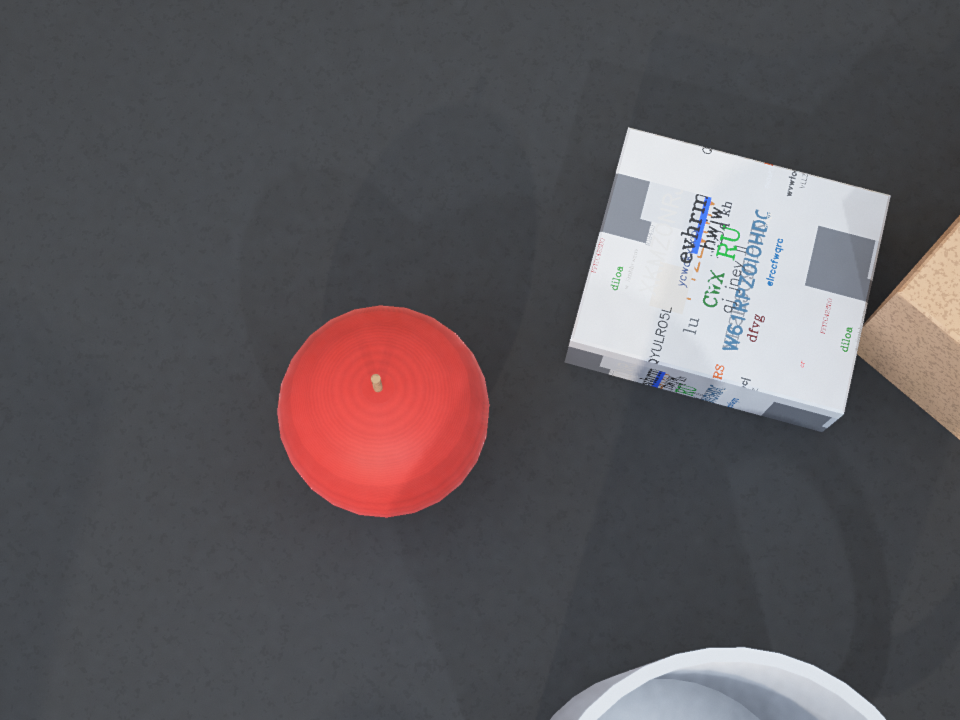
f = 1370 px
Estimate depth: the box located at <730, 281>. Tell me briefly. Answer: Looks like 41.1 cm.
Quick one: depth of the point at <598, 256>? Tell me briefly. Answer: About 41.3 cm from the camera.
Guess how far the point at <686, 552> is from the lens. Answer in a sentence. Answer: The depth is 41.7 cm.
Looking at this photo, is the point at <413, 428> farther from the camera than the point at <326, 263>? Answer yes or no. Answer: No.
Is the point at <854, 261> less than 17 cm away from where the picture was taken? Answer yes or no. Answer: No.
